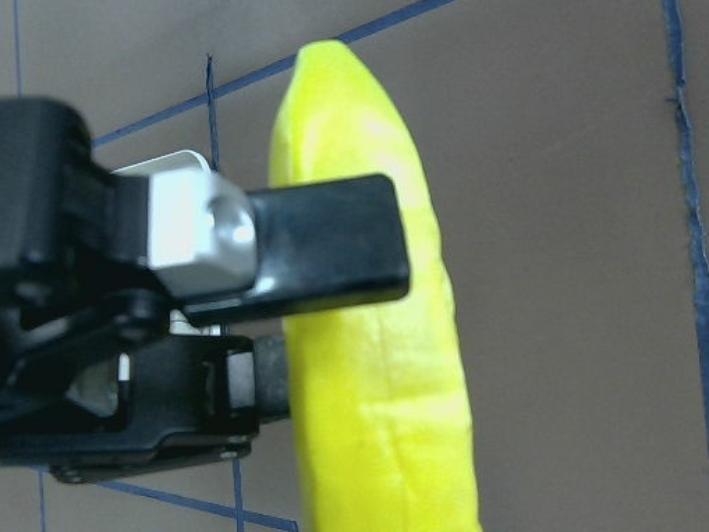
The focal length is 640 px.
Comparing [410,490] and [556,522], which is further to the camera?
[556,522]

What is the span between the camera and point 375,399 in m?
0.12

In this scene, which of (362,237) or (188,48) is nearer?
(362,237)

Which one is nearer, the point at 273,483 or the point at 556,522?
the point at 556,522

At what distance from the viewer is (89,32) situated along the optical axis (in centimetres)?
75.5

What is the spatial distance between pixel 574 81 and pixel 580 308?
0.14 m

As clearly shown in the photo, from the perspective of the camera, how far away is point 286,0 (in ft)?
1.81

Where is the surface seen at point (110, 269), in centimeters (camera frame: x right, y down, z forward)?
(-3.5, 0.1, 9.1)

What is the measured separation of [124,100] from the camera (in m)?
0.71

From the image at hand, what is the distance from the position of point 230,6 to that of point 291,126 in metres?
0.52

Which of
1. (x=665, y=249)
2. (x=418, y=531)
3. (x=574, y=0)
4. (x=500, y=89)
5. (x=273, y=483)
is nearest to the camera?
(x=418, y=531)

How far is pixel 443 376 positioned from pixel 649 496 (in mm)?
315

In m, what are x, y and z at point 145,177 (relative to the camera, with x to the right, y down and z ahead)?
(-0.031, -0.013, 0.095)

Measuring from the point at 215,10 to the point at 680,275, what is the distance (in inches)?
18.48

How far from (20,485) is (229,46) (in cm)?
68.0

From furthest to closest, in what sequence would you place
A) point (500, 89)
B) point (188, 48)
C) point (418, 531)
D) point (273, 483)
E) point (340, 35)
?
point (188, 48) > point (273, 483) > point (340, 35) > point (500, 89) > point (418, 531)

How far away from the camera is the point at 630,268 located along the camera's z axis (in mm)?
380

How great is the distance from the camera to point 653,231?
372 millimetres

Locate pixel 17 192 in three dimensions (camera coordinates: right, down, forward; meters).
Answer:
(-0.044, -0.010, 0.083)

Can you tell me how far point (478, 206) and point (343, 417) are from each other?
0.34 metres

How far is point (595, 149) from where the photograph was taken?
1.285 feet

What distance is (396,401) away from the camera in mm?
121

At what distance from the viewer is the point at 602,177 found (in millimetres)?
390
